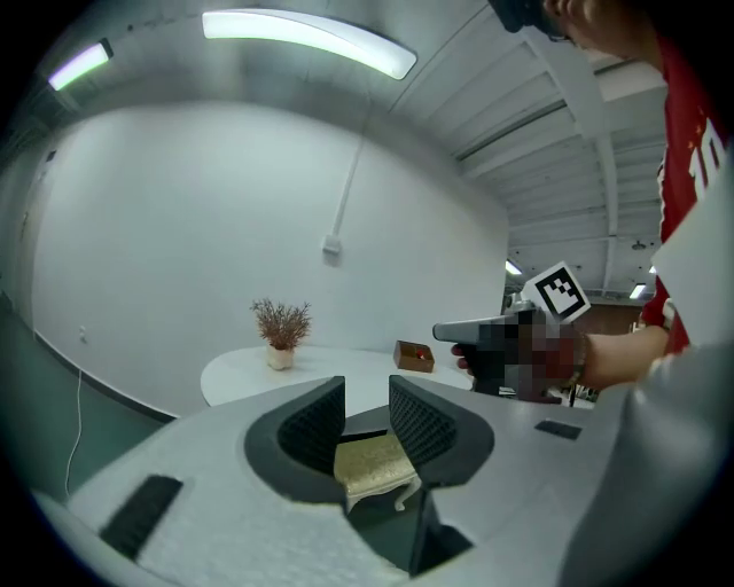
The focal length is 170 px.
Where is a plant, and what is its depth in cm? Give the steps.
Pixel: (283, 325)
Endpoints: (258, 324), (310, 324)
Span in the image = 310 - 258 = 52 px
Physical span: about 18.8 cm
Depth = focal length * physical span / span in the image = 170 * 18.8 / 52 = 61.5 cm
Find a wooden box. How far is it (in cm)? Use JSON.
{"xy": [414, 358], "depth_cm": 85.4}
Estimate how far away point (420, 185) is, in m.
1.191
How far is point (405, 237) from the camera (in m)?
1.148
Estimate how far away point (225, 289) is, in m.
0.752
